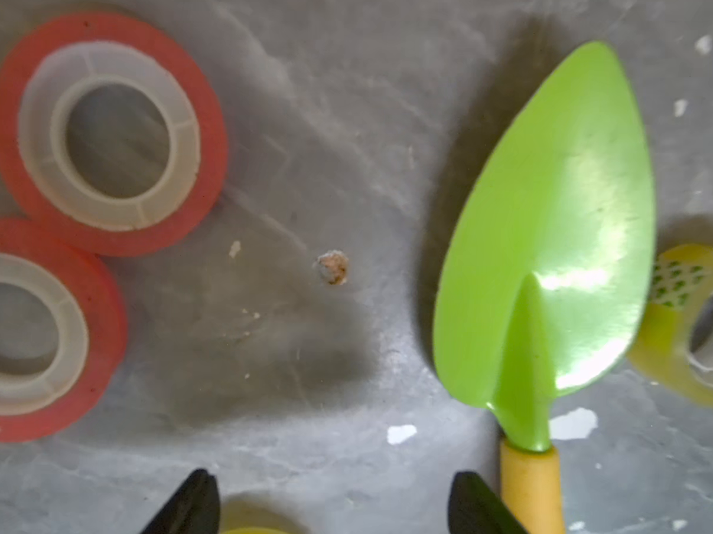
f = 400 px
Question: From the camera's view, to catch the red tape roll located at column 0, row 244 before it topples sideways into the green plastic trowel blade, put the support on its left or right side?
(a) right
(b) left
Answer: a

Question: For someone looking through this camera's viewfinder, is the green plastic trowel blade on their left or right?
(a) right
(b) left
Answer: a

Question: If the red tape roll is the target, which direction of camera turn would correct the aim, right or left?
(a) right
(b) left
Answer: b

